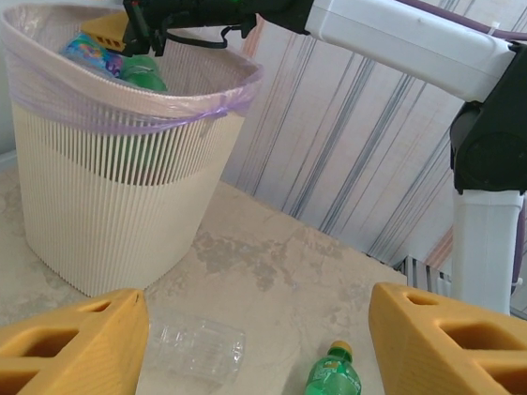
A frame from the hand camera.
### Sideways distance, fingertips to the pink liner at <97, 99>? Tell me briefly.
From here, 0.134 metres to the left.

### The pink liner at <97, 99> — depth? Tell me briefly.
Approximately 0.307 metres.

